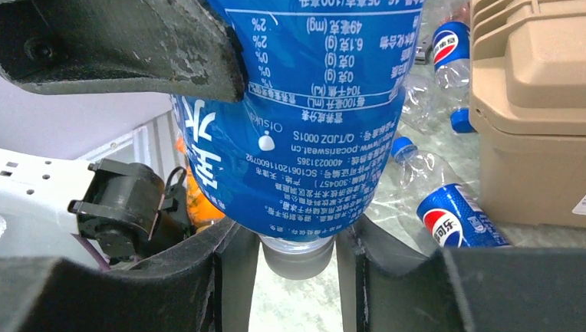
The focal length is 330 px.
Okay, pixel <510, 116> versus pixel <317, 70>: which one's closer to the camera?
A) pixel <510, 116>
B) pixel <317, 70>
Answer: B
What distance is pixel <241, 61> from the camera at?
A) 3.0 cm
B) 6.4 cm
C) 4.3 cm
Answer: B
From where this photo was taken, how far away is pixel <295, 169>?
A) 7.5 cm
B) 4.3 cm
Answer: A
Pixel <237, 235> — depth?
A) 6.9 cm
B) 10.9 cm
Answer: B
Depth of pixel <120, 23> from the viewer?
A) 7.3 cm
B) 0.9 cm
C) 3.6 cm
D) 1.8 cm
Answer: A
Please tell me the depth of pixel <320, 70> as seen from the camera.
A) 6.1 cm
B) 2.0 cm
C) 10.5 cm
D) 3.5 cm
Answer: A
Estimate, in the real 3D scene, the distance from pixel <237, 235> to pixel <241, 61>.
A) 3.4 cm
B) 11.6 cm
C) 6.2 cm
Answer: C
